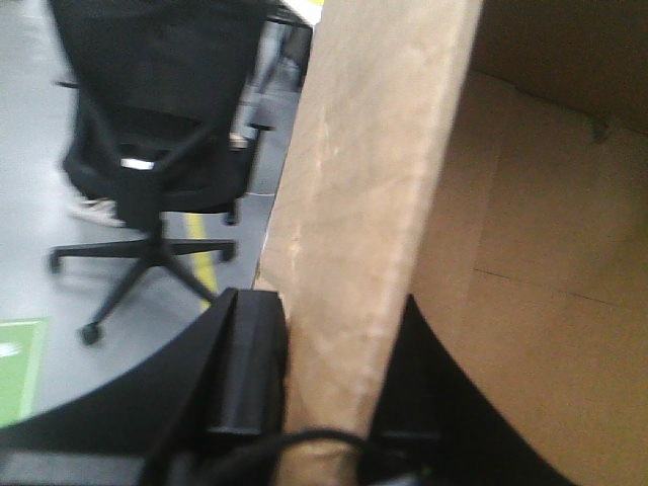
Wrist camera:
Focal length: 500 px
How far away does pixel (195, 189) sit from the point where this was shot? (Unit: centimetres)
122.0 centimetres
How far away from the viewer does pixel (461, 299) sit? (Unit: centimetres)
32.1 centimetres
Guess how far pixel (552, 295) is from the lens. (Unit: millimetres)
329 millimetres
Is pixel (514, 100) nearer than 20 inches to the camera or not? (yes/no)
yes
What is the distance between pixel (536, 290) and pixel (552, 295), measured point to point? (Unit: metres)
0.012 metres
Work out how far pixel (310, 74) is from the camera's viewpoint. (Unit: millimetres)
234 millimetres
